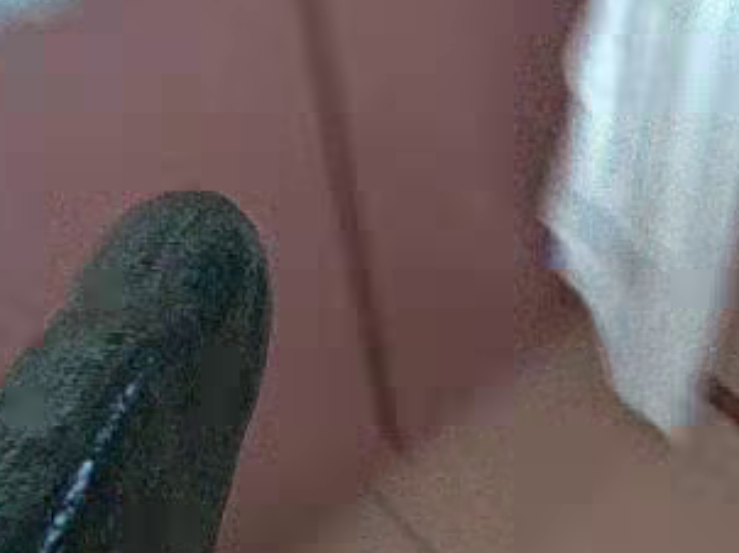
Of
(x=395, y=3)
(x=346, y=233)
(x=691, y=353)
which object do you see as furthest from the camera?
(x=691, y=353)

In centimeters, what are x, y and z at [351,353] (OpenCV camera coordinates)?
(-1.2, 5.5, 74.3)

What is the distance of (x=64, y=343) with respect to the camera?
2.97 inches

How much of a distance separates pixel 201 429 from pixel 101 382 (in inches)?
0.55

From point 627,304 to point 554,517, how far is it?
0.200 meters

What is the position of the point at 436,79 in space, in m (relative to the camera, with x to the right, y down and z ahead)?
(0.040, -0.116, 0.588)

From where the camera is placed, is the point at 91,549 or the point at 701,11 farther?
the point at 701,11

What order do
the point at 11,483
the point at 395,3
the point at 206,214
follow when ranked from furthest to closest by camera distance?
the point at 395,3 → the point at 206,214 → the point at 11,483

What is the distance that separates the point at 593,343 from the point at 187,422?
0.905 metres

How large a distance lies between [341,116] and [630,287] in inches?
13.56

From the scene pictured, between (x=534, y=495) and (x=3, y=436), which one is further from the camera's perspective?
(x=534, y=495)

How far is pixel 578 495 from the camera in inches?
34.52

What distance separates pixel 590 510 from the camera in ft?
2.850

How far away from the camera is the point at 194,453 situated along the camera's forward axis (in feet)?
0.271

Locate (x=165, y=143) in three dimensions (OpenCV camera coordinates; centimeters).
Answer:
(-9.4, -6.3, 48.8)

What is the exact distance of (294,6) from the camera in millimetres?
482

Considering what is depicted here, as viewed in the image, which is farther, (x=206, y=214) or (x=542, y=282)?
(x=542, y=282)

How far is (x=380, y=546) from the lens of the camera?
88.1 centimetres

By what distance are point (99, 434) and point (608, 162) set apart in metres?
0.624

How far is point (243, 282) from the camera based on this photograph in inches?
3.71

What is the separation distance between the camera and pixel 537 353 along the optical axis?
954mm

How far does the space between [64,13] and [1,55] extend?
0.028 m

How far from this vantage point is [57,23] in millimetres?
406
